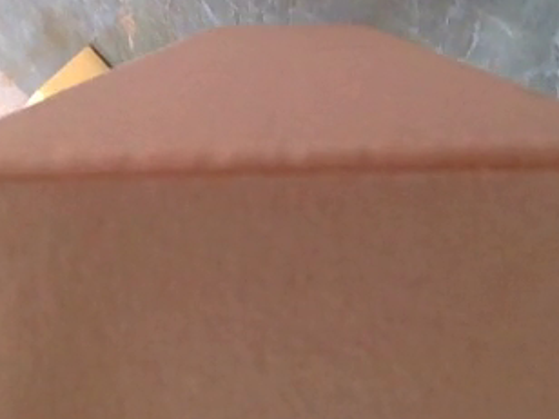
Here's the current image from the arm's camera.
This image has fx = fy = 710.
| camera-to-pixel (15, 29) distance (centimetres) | 50.8 |
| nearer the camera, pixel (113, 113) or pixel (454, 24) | pixel (113, 113) |
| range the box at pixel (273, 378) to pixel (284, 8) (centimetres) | 18.8 |
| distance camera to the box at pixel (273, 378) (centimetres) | 5.3 |
